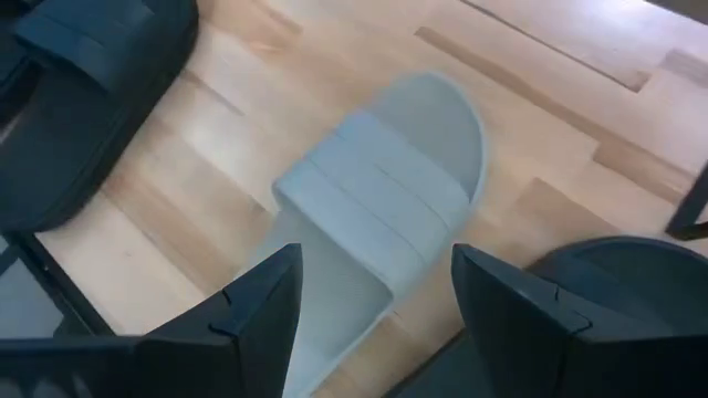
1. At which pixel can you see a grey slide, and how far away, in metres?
x=376, y=210, 0.198 metres
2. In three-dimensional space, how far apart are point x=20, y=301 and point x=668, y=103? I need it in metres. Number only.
0.500
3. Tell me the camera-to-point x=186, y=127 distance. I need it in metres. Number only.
0.299
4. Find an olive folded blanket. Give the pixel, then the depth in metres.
not in view
